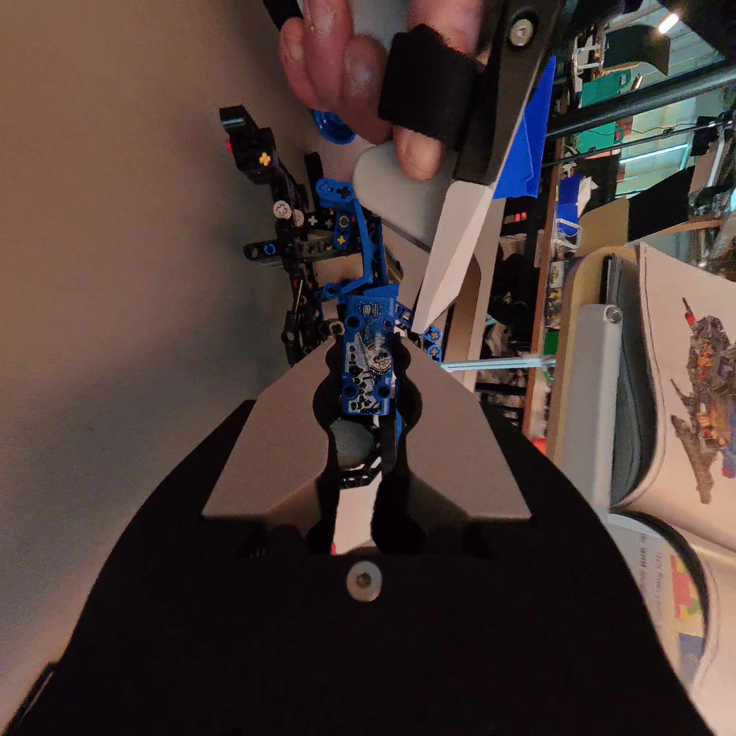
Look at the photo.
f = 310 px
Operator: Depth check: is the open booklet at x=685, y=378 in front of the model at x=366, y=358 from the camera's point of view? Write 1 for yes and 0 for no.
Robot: 0
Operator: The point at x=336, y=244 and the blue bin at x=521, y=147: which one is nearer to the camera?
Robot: the point at x=336, y=244
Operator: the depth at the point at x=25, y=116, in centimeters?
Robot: roughly 10.8cm
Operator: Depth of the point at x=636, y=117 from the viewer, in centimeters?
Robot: roughly 387.3cm
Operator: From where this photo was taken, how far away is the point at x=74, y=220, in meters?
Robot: roughly 0.120m
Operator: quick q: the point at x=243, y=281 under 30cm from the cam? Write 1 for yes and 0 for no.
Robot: 1
